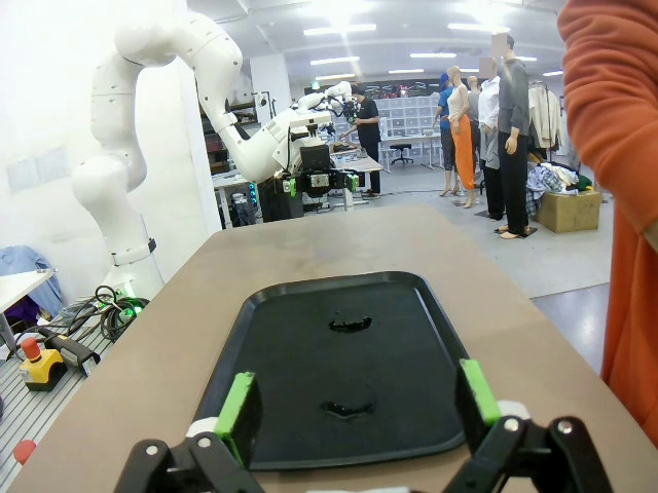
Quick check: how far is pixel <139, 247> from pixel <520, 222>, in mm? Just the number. 3053
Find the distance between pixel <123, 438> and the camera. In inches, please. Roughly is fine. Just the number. 12
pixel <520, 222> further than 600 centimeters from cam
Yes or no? No
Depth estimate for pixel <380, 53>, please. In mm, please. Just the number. 5192
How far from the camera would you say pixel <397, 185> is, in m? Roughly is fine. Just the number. 5.36
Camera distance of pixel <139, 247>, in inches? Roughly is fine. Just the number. 32
